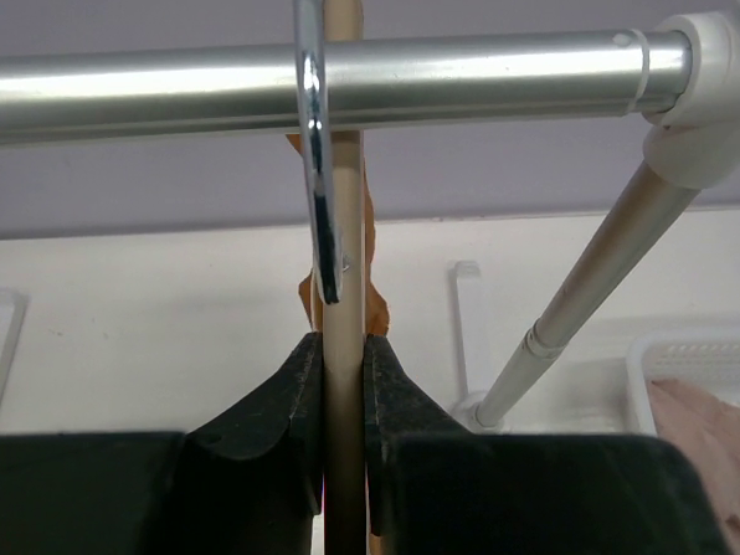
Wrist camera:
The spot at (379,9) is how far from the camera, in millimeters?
379 millimeters
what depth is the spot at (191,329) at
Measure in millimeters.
565 millimeters
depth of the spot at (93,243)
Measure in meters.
0.618 meters
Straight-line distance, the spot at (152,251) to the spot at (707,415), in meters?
0.658 meters
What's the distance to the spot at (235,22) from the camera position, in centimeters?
38.4 centimeters
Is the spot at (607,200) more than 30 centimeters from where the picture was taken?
yep
